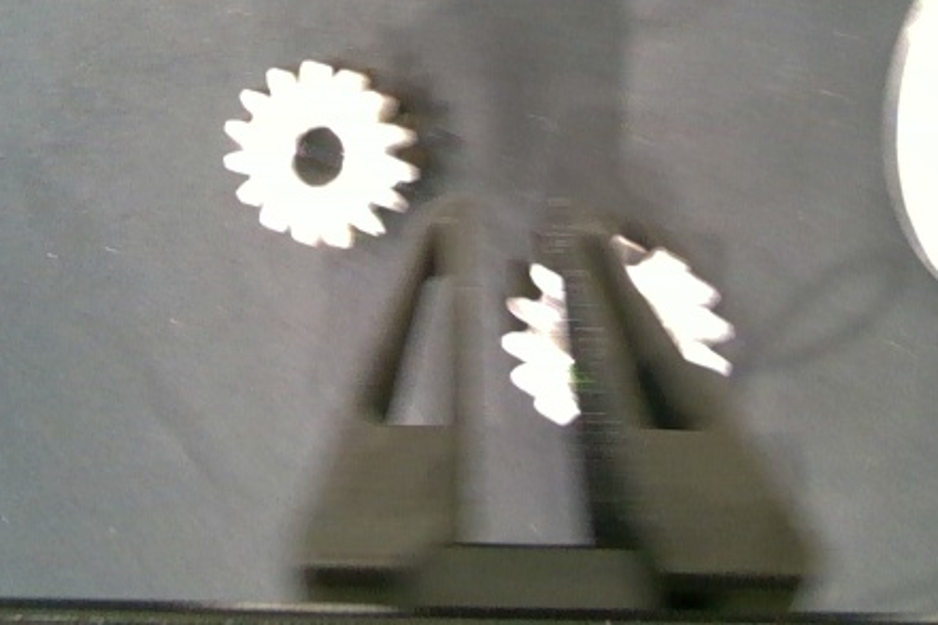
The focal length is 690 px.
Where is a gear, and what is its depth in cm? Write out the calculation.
Position in the image: (317, 139)
Edge pixels: (288, 230), (355, 74)
Span in the image = √((355 − 288)² + (230 − 74)²) = 170 px
Real span ≈ 4.3 cm
Distance from the camera = focal length × real span / span in the image = 690 × 4.3 / 170 = 17.5 cm
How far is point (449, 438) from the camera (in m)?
0.079
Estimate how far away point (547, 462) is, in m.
0.208
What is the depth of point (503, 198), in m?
0.187
